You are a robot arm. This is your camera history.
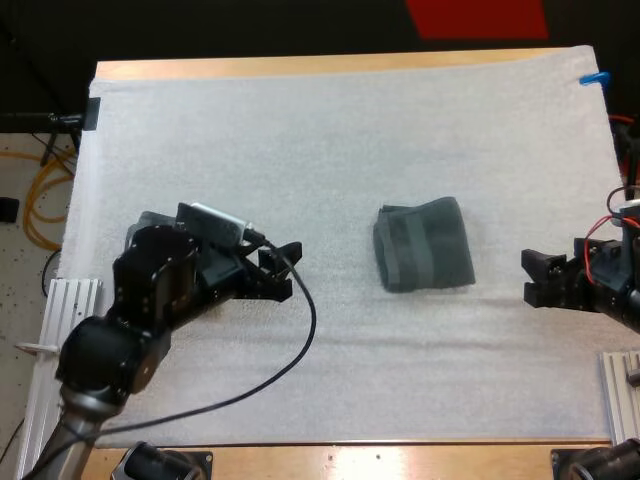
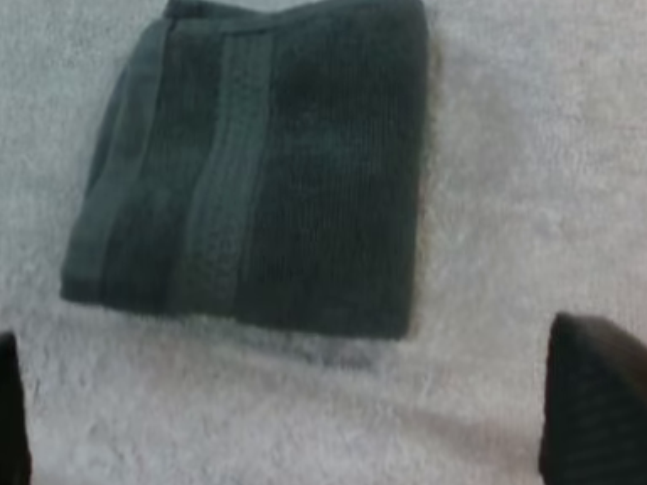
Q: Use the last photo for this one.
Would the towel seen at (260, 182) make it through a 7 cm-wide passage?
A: No.
